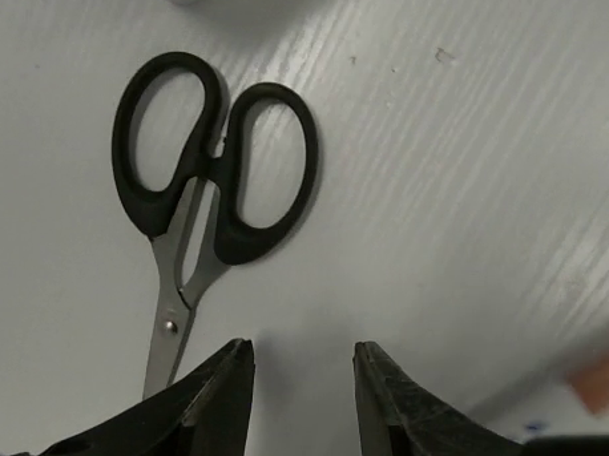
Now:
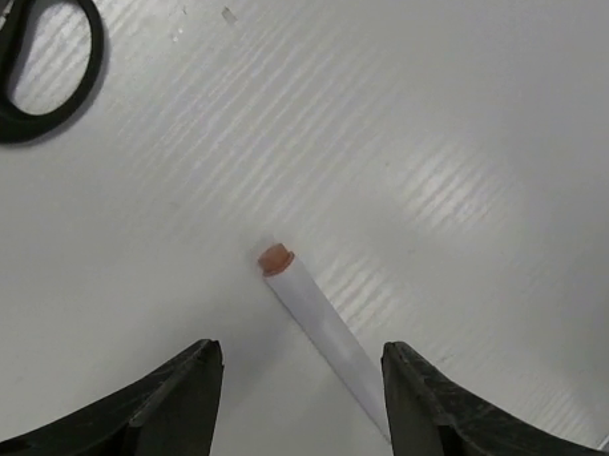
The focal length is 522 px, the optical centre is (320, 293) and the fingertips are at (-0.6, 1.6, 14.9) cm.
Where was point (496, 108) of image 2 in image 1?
out of view
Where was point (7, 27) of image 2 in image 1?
[227, 152]
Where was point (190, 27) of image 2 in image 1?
[403, 85]
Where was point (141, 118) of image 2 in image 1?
[367, 203]
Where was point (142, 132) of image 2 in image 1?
[370, 217]
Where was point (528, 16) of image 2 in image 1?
out of view
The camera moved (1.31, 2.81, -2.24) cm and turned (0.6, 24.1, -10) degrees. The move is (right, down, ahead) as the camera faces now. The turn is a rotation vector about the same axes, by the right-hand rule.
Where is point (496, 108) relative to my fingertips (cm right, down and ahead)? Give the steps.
Match in image 1: out of view, so can't triangulate
Estimated depth ≈ 19.2 cm
Right of the camera = (x - centre x) × depth / focal length = (496 - 320) × 19.2 / 522 = 6.5 cm
Down from the camera = (y - centre y) × depth / focal length = (108 - 293) × 19.2 / 522 = -6.8 cm
Offset = (right, down, depth) - fingertips = (6.5, -6.8, 19.2) - (-0.6, 1.6, 14.9) = (7.1, -8.4, 4.3) cm
Would the fingertips close on that exact spot? no
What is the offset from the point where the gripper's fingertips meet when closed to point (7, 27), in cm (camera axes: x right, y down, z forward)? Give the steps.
Match in image 1: (227, 152)
Lens distortion: small
Corrected for the turn = (227, 152) rotated by (-0.6, -24.1, 10) degrees = (1, 96)
Shift in y = 96 - 27 = 69 px
Pixels from centre = 96 - 293 = -197 px
Depth = (focal length × move down - pixels from centre × move ahead) / shift = (522 × 2.81 - (-197) × (-2.24)) / 69 = (1466.82 - 441.28) / 69 = 1025.54 / 69 = 14.9 cm
Right of the camera ≈ -9.1 cm
Down from the camera ≈ -7.7 cm
Offset = (right, down, depth) - fingertips = (-9.1, -7.7, 14.9) - (-0.6, 1.6, 14.9) = (-8.5, -9.3, 0.0) cm
Would the fingertips close on that exact spot? no
